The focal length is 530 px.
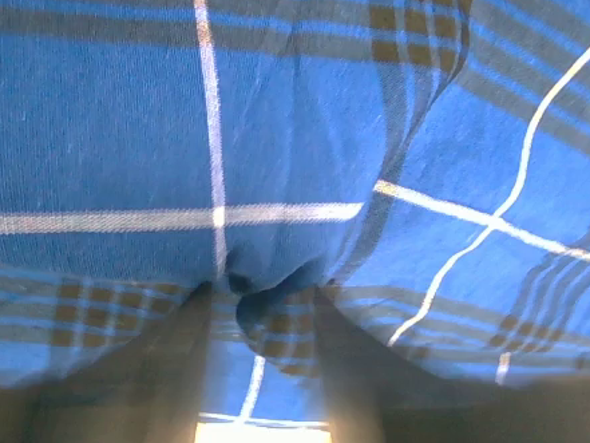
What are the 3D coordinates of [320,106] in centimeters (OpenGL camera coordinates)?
(0.7, 3.1, -14.3)

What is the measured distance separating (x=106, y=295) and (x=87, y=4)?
95 millimetres

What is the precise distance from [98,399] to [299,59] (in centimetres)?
10.4

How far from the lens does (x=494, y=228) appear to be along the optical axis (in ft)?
0.624

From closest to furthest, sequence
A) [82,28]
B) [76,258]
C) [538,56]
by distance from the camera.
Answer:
[82,28], [76,258], [538,56]

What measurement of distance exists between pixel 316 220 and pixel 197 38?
0.193ft

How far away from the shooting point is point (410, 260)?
0.187 meters

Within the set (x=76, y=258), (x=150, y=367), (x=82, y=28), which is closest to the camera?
(x=150, y=367)

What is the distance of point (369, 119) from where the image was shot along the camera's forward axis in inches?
5.79

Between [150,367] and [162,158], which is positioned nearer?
[150,367]

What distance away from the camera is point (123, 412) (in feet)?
0.218

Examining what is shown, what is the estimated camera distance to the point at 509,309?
22.2 cm

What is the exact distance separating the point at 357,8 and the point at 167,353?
0.333ft

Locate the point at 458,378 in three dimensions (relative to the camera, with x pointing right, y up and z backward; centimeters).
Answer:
(2.4, -2.3, -7.8)

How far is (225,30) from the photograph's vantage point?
5.20 inches

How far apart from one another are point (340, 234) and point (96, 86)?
0.259 ft

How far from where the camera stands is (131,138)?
13.2 centimetres

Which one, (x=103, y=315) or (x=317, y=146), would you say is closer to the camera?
(x=317, y=146)

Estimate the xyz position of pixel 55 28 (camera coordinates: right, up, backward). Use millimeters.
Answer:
(-57, 46, -120)

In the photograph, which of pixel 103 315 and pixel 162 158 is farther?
pixel 103 315

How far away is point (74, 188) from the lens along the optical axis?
13.3cm

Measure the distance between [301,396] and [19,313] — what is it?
119 mm

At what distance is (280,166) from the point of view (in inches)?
5.72
